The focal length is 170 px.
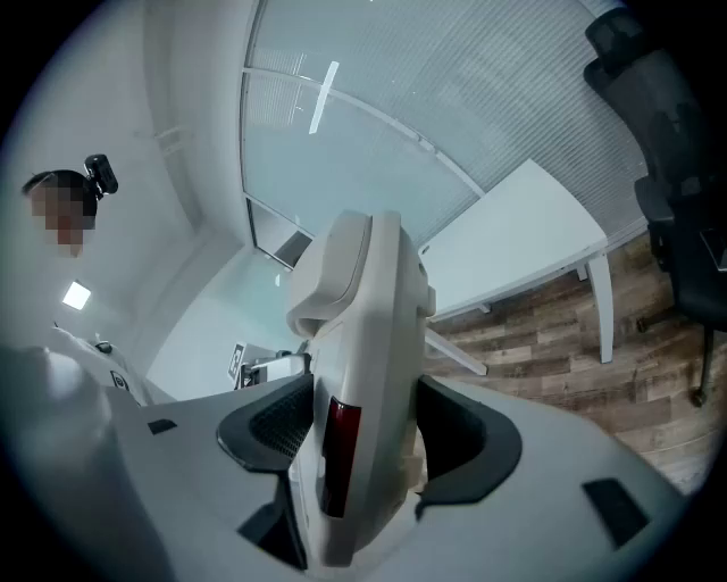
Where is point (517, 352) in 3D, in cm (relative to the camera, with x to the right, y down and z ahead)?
(82.8, 33.5, 71.3)

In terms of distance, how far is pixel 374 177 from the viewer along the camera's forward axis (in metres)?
0.80

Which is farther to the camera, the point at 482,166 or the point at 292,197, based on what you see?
the point at 292,197

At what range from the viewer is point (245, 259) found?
1870 millimetres

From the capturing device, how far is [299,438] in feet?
0.28

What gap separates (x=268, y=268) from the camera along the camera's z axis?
6.400ft

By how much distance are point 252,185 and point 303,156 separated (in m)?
0.65

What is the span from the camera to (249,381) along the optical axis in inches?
7.86

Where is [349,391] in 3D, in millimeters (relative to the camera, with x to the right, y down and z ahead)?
(-7, 46, 72)

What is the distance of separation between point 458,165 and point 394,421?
0.90 m

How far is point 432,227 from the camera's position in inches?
34.91

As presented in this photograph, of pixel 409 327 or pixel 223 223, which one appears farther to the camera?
pixel 223 223

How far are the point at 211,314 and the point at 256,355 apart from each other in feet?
6.57

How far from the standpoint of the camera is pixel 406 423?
8.0 centimetres

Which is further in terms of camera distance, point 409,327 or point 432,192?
point 432,192

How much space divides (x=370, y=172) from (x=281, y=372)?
938 millimetres

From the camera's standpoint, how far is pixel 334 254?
0.295 feet
